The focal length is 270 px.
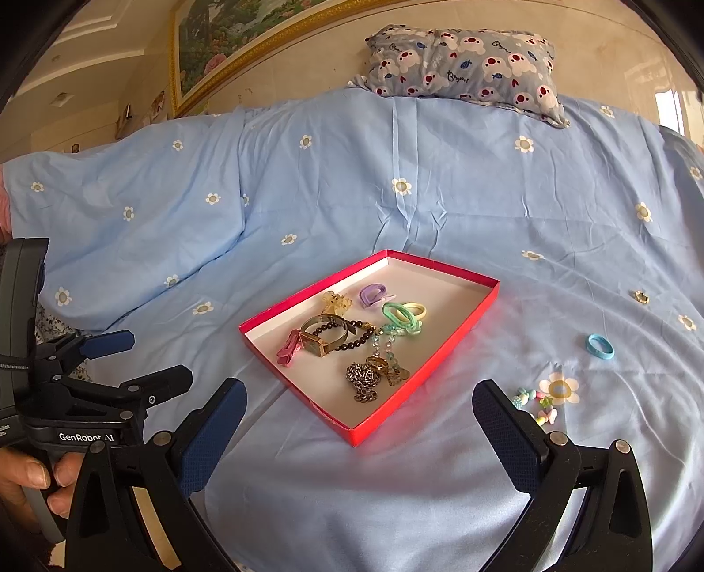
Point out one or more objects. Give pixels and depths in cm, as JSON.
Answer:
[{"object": "red tray", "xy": [444, 348], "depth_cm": 24.7}]

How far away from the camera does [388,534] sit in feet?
0.361

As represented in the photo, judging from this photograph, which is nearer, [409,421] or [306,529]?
[306,529]

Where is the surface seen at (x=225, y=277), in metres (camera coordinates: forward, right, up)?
(0.611, -0.309, 0.025)

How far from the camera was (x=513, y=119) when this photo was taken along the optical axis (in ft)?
1.565

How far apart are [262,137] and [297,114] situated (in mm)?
154

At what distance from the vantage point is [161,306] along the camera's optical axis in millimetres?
537

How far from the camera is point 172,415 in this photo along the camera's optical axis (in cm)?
24.5

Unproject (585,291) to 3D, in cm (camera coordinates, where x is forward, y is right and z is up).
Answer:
(28.7, 33.9, -0.2)

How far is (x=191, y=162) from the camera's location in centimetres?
76.9

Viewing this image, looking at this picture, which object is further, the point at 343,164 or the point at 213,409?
the point at 343,164

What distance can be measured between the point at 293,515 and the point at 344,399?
12.0cm

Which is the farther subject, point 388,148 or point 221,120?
point 221,120

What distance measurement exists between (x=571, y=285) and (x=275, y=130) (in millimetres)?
883

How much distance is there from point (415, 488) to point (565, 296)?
12.47 inches

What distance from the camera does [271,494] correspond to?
14.9 cm

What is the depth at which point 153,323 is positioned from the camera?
0.469 meters

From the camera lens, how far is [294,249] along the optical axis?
2.161 ft
